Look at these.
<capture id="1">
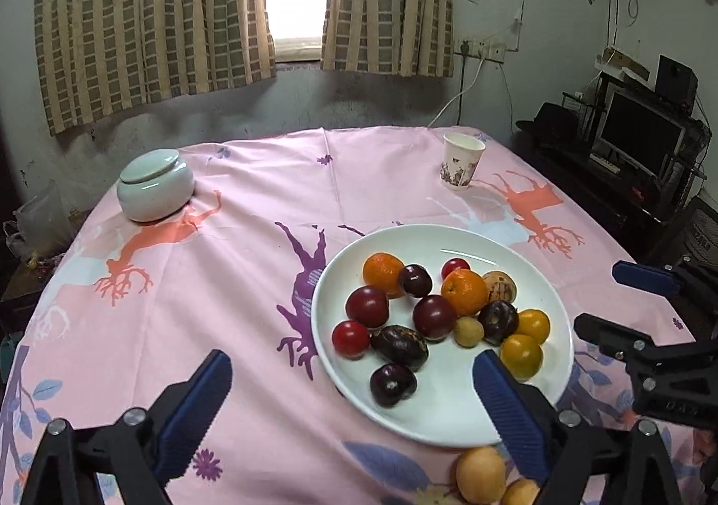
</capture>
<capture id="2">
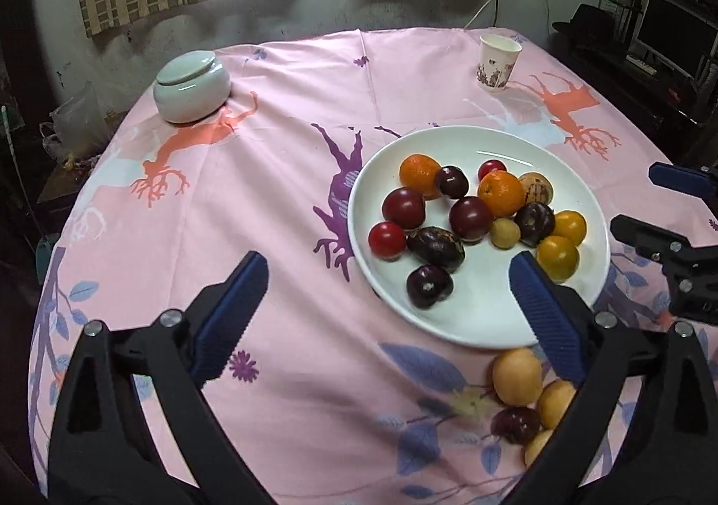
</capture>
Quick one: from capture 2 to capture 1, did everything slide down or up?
down
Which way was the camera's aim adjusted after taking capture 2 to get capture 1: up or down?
up
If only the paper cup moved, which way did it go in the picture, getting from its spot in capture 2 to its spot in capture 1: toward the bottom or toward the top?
toward the bottom
